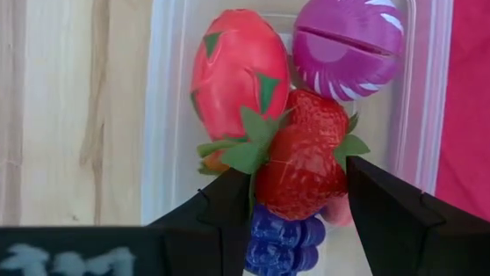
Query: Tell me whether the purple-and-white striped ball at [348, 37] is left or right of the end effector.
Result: right
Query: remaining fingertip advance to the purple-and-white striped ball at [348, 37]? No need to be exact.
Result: approximately 0.03 meters
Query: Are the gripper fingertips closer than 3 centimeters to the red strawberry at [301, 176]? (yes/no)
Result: yes
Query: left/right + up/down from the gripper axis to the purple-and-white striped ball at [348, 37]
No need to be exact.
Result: right 0.02 meters; up 0.05 meters
